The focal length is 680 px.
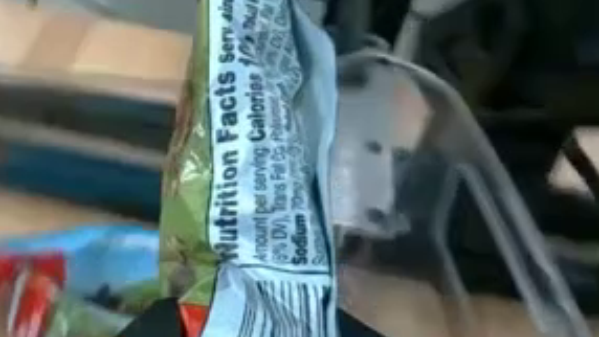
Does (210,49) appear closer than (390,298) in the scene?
Yes

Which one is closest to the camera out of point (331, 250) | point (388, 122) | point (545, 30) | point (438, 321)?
point (331, 250)

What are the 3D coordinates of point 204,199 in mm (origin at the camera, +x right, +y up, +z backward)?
(-14, -5, -100)

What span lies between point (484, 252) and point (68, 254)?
0.195 metres

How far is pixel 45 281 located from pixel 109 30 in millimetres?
266

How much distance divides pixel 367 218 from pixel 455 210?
40 mm

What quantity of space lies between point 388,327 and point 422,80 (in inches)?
4.34

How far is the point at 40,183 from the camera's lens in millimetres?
322

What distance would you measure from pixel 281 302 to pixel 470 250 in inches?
10.30

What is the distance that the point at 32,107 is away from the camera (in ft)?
1.190

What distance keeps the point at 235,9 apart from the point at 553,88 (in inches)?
6.86

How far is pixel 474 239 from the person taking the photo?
334mm

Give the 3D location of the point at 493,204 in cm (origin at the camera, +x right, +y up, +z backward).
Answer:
(8.1, -1.6, -30.7)

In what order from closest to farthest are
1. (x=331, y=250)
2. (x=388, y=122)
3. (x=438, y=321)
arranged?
(x=331, y=250)
(x=438, y=321)
(x=388, y=122)

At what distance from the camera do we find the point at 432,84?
291 millimetres

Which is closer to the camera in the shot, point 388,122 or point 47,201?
point 47,201

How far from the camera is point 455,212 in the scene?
1.054 ft

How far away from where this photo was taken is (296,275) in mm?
94

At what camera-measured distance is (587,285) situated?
34.4cm

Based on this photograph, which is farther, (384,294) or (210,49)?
(384,294)

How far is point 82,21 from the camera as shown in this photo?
0.477 metres

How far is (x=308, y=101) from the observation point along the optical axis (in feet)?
0.369

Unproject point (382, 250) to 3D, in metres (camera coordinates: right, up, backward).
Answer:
(0.038, -0.040, -0.337)
